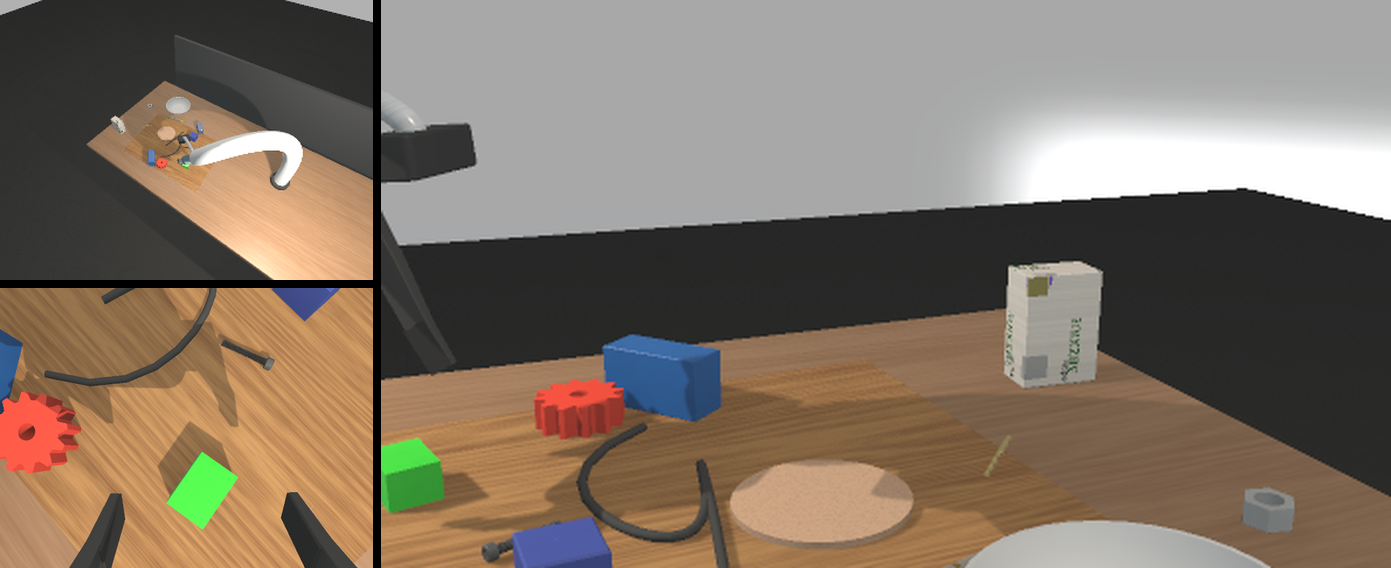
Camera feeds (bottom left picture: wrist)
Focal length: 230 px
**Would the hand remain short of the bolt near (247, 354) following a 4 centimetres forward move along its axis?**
yes

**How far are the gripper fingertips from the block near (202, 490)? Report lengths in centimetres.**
approx 3.5 centimetres

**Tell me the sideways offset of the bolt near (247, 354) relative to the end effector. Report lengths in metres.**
0.039 metres to the right or so.

